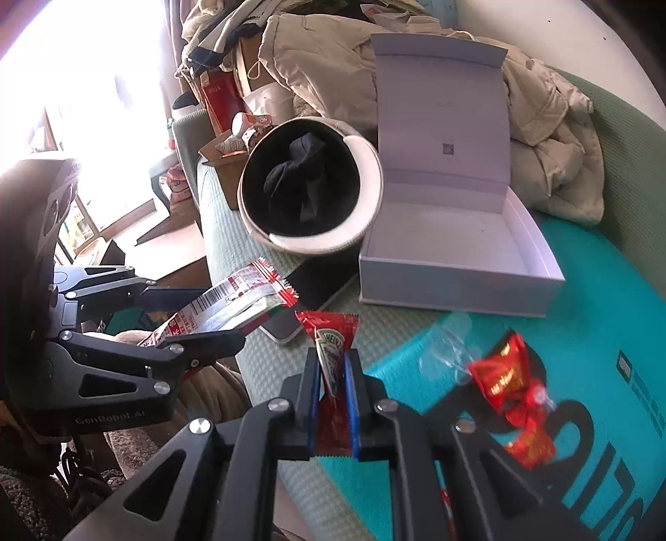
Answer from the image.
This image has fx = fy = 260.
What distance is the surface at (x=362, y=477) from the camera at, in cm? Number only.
15.2
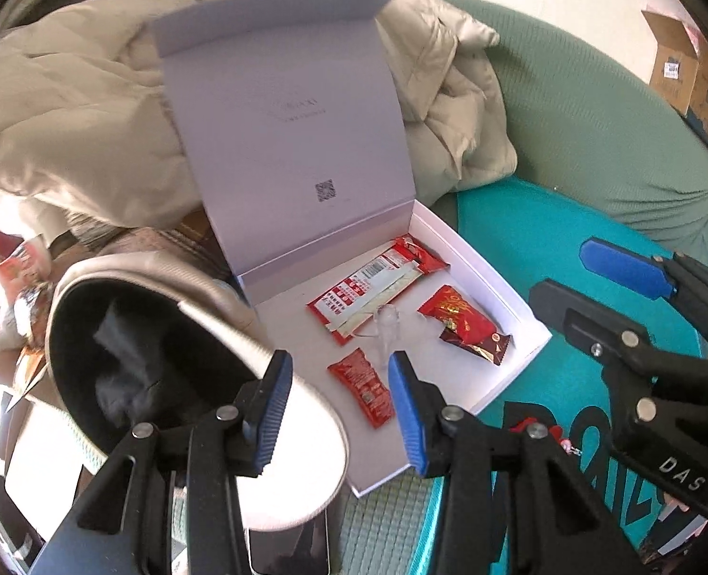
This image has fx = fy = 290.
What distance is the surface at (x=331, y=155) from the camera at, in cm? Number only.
25.8
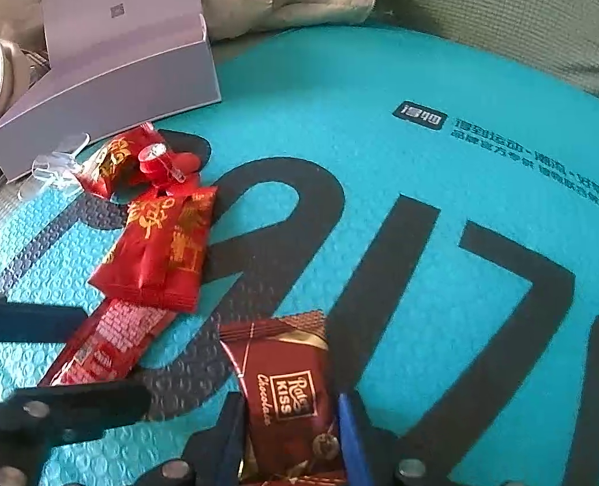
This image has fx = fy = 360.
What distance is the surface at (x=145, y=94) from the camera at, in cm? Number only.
25.3
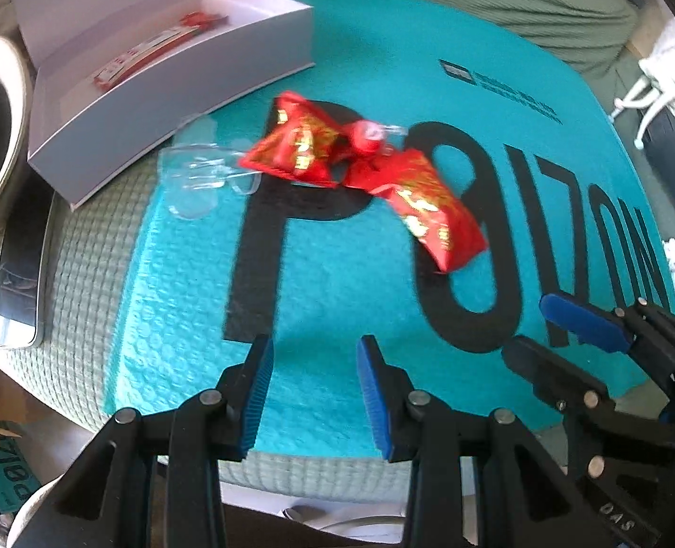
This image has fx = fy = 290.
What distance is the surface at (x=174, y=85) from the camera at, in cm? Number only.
12.8
